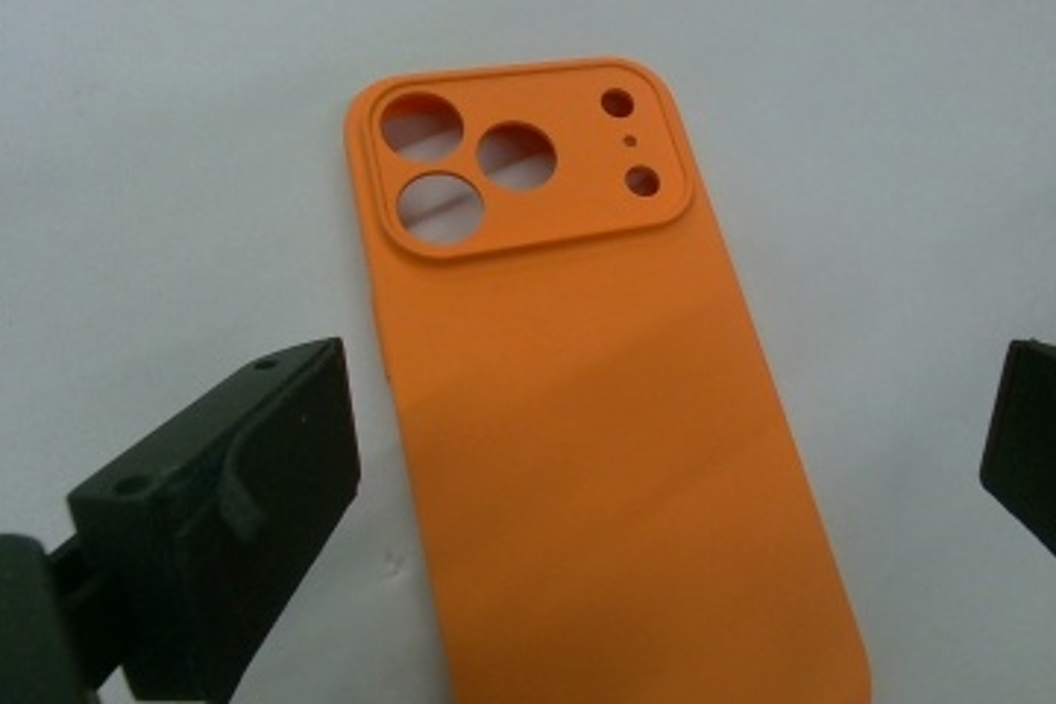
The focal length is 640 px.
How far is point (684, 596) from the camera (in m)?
0.116
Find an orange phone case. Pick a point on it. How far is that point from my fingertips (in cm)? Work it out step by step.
Where the fingertips would meet: at (659, 388), depth ≈ 11.2 cm
Orange phone case: at (596, 426), depth ≈ 12.3 cm
Ahead = object depth - fingertip depth = 12.3 - 11.2 = 1.1 cm
Right of the fingertips ≈ -1.1 cm
Down from the fingertips ≈ 0.8 cm
Distance = √(ahead² + right² + down²) = √(1.1² + (-1.1)² + 0.8²) = 1.7 cm
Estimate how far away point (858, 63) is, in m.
0.179
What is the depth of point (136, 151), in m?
0.133
